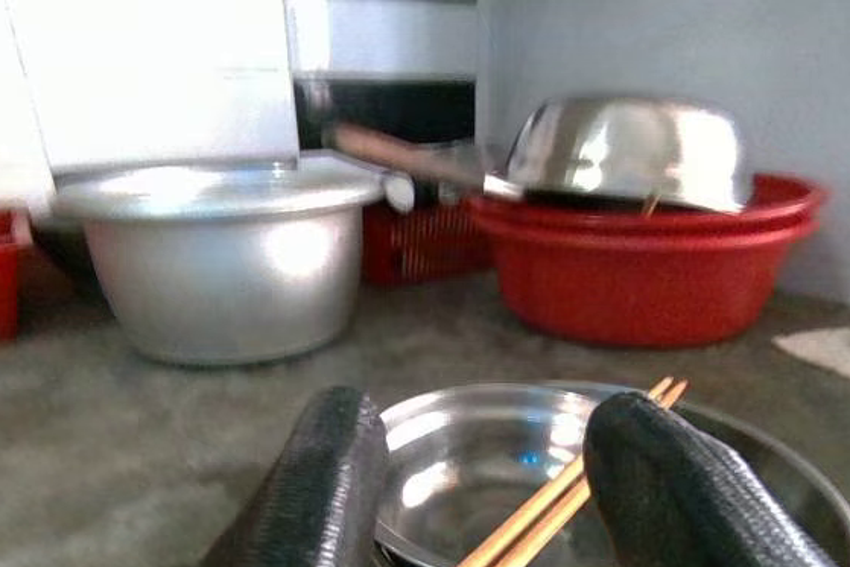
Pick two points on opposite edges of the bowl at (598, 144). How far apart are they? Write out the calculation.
Real span ≈ 16.6 cm
Edges: (518, 136), (743, 160)
Span in pixels = √((743 - 518)² + (160 - 136)²) = 226 px
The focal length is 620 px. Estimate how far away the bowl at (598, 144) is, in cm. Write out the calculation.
Depth = focal length × real span / span in pixels = 620 × 16.6 / 226 = 45.5 cm
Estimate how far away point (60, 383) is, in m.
0.421
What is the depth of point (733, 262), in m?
0.411
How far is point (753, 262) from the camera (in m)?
0.418
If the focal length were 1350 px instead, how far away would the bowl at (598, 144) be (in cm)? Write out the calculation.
Depth = focal length × real span / span in pixels = 1350 × 16.6 / 226 = 99.2 cm
